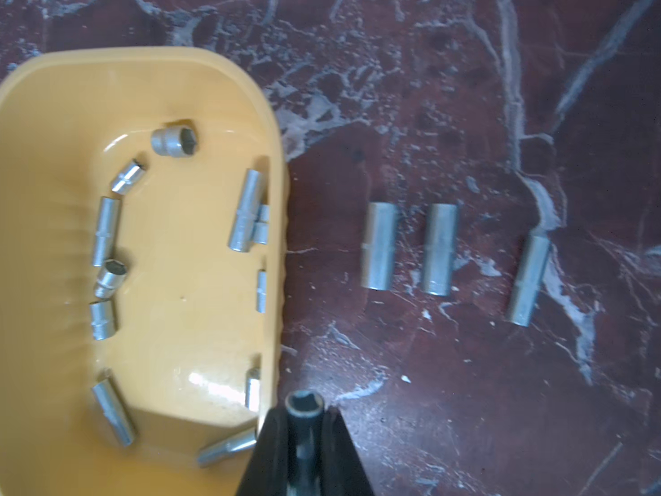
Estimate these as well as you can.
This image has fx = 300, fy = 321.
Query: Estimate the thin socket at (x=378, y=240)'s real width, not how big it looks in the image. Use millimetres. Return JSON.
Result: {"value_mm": 18}
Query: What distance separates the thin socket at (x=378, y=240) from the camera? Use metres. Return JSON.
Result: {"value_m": 0.172}
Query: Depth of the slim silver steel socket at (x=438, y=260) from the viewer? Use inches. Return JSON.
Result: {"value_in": 6.7}
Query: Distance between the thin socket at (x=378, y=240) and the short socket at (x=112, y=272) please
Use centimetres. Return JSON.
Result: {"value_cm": 17.7}
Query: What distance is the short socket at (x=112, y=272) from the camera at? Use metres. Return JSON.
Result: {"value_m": 0.206}
